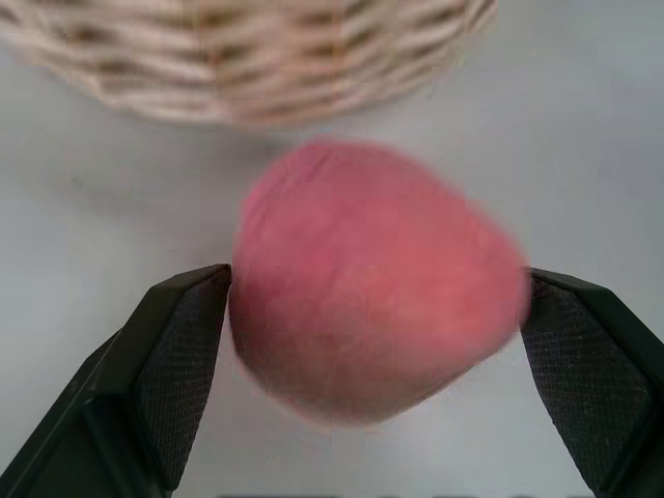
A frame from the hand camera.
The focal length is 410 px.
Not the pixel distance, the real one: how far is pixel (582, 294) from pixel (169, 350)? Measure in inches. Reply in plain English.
Around 3in, point to point.

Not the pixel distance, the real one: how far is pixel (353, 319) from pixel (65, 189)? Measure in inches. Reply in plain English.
Around 4in, point to point.

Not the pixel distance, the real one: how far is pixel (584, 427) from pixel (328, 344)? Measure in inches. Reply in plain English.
Around 2in, point to point.

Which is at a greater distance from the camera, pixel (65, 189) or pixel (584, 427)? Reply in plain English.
I think pixel (65, 189).

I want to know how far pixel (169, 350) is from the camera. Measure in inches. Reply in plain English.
I'd estimate 3in.

